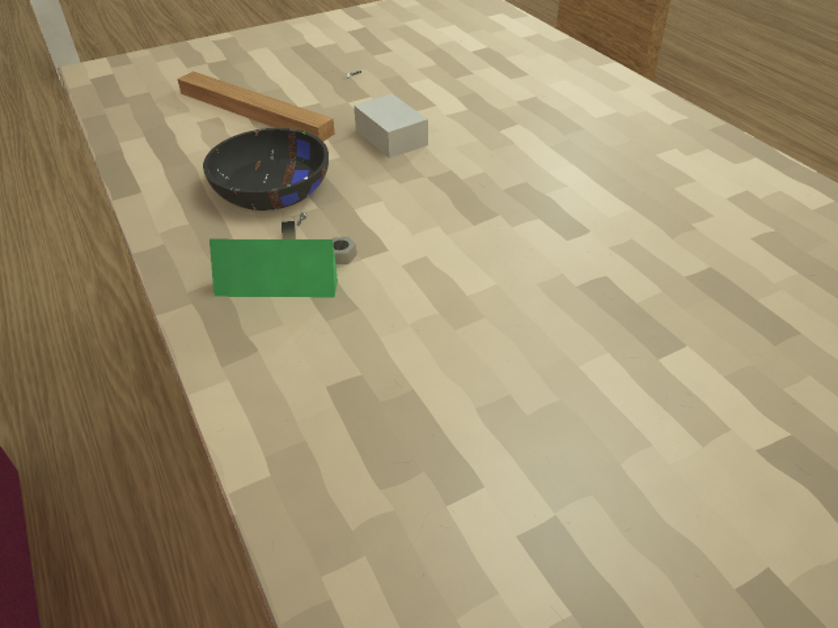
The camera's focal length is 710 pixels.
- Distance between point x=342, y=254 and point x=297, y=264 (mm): 51
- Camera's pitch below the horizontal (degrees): 43
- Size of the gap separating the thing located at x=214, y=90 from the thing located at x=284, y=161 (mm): 32
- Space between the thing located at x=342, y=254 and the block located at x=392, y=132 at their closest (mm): 173
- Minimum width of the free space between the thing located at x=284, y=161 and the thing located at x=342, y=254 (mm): 79
